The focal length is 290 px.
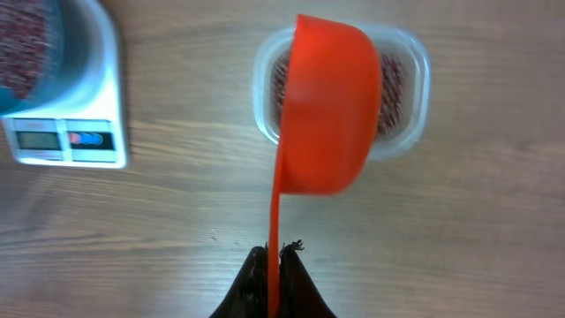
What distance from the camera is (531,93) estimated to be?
1.012 ft

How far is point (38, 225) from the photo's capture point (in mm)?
407

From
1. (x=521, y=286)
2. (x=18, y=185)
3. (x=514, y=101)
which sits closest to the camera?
(x=514, y=101)

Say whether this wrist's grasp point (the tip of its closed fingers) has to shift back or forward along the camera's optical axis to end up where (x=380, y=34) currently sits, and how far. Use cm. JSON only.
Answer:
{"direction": "forward", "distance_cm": 16.0}

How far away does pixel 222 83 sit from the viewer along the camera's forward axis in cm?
34.5

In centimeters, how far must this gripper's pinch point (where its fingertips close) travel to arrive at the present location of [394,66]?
25.7

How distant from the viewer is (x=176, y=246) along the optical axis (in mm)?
388

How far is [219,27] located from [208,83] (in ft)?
0.214

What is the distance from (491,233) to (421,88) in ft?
0.692

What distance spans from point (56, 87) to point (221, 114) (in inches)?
6.53

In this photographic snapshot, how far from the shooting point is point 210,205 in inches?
14.67

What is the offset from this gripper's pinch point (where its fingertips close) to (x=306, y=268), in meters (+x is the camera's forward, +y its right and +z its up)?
(0.276, 0.035, -0.108)

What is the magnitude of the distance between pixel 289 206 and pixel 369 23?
23.2 cm

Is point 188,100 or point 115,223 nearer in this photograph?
point 188,100

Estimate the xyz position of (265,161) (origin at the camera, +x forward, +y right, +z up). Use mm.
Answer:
(355, -18, -4)

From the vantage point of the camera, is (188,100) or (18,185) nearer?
(188,100)

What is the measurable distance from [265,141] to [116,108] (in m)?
0.184

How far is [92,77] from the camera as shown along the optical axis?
326 mm

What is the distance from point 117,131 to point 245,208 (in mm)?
184

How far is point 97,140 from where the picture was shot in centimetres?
35.6

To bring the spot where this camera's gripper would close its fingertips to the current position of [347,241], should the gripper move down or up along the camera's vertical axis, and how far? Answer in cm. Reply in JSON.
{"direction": "down", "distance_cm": 7.0}

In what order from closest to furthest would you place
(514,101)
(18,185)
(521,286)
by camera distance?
1. (514,101)
2. (521,286)
3. (18,185)

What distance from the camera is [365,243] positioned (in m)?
0.357

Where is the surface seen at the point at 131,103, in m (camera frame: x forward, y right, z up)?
(0.363, -0.189, 0.069)

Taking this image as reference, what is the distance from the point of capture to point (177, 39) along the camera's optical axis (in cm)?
34.3

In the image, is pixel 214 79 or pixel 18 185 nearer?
pixel 214 79

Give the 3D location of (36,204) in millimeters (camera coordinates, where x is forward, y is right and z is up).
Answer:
(402, -345, -66)
